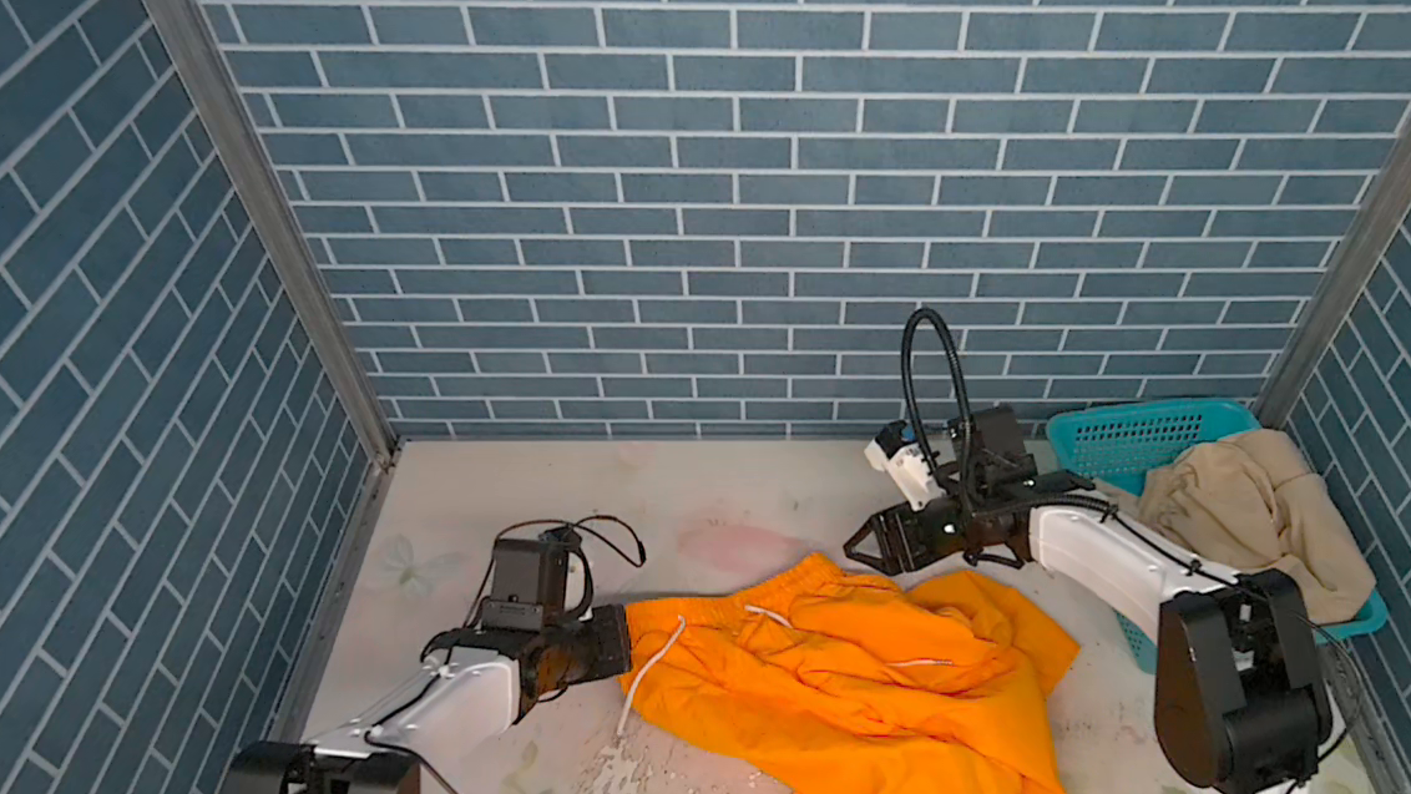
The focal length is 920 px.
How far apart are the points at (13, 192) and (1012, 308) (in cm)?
95.9
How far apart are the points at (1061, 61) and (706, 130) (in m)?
0.36
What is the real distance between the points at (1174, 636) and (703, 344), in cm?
74.5
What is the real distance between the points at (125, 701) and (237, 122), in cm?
57.4
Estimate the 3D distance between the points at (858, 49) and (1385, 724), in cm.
91.9
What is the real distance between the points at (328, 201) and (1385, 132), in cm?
113.6
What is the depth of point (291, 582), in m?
1.07
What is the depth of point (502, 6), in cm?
86.3
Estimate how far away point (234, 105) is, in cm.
92.0
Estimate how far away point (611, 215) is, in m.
1.03
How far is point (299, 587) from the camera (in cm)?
109.2
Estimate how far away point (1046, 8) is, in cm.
86.1
